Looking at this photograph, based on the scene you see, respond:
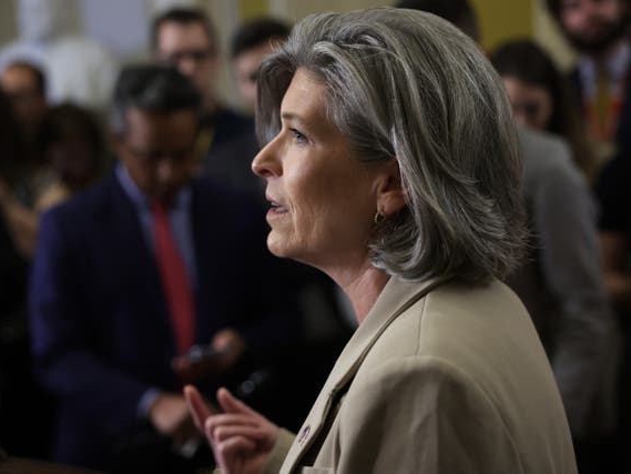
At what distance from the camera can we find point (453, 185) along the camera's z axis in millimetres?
1530

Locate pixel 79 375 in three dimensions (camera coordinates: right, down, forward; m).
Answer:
(-0.61, 0.36, 2.95)

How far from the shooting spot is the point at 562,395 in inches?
115

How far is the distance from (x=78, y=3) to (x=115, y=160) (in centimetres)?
306

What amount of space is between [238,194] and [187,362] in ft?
2.04

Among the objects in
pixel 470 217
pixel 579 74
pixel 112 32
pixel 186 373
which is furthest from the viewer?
pixel 112 32

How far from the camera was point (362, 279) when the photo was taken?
169 cm

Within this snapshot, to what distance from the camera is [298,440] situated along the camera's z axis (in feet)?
5.22

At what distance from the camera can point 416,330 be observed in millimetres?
1446

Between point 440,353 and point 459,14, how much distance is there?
1302 millimetres

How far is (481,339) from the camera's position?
1.46 meters

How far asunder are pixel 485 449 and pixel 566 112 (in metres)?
2.44

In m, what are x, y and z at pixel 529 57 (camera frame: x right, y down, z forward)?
(0.64, -0.54, 3.40)

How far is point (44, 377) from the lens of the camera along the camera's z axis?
308cm

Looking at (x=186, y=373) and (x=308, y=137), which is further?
(x=186, y=373)

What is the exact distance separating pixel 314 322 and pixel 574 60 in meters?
2.17

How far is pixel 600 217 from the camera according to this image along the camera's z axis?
378 cm

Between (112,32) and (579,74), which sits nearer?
(579,74)

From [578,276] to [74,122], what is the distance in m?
2.71

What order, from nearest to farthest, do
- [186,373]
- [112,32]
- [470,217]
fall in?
[470,217] < [186,373] < [112,32]

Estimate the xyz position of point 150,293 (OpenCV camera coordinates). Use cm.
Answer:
(-44, 15, 301)

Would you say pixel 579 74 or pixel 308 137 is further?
pixel 579 74

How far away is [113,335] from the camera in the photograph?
119 inches
